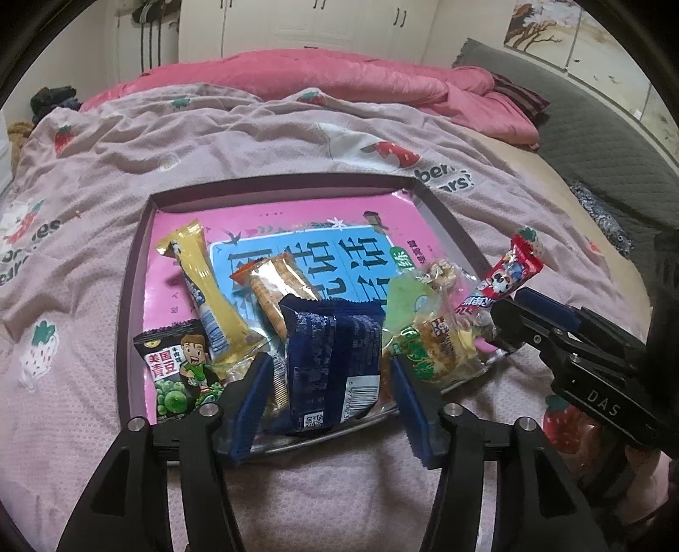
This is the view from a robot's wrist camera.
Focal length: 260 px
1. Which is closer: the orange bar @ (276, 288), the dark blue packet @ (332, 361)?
the dark blue packet
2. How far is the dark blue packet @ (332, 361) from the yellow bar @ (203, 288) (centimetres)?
approximately 9.2 cm
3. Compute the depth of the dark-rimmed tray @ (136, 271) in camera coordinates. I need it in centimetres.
approximately 15.8 cm
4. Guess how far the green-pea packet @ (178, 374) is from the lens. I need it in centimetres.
approximately 11.8 cm
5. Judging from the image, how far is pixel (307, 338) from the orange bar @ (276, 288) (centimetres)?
approximately 6.5 cm
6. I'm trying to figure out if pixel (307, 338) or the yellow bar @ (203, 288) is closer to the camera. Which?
pixel (307, 338)
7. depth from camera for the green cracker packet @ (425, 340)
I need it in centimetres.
approximately 14.2 cm
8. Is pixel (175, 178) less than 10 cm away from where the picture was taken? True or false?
false
